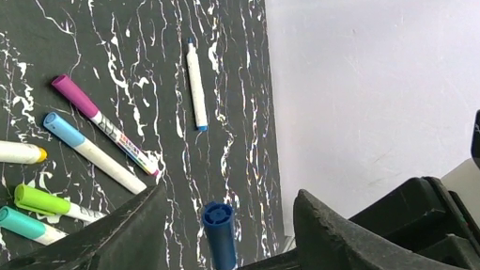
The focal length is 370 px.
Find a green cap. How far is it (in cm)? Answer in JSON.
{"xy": [30, 198], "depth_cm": 24.2}
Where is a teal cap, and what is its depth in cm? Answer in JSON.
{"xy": [9, 219], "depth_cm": 23.0}
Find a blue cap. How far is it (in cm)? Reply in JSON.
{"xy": [218, 215], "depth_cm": 14.0}
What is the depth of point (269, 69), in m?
0.71
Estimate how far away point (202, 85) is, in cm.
47.2
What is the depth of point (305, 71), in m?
0.73
